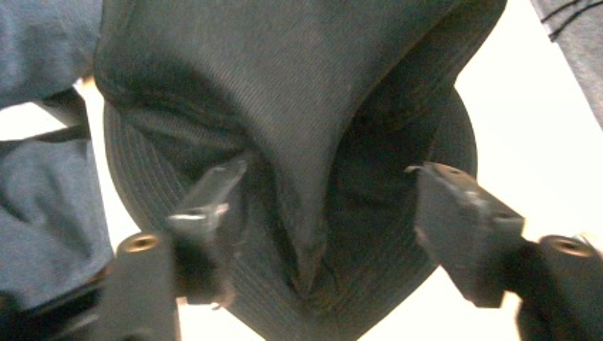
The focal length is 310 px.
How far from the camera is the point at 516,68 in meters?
0.400

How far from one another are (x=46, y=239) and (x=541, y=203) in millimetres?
562

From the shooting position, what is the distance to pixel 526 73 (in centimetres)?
39.9

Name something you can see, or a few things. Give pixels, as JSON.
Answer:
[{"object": "hat", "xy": [299, 128]}]

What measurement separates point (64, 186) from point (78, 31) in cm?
18.4

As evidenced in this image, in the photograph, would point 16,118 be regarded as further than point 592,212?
Yes

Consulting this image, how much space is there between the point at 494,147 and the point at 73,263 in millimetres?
505

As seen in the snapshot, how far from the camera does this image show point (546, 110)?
1.285ft

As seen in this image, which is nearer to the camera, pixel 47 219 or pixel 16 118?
pixel 47 219

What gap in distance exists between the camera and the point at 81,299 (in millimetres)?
331

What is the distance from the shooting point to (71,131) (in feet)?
1.656

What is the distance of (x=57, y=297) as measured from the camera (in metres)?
0.319

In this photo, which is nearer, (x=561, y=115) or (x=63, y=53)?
(x=63, y=53)

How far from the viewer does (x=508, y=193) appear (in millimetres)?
367

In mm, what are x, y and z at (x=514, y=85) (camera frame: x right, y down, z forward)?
(274, -109, 395)

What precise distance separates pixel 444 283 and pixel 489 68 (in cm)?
27.6

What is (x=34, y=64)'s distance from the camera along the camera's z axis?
12.78 inches

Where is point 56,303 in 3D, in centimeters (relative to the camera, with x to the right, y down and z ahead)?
(-25.3, 13.8, 31.7)
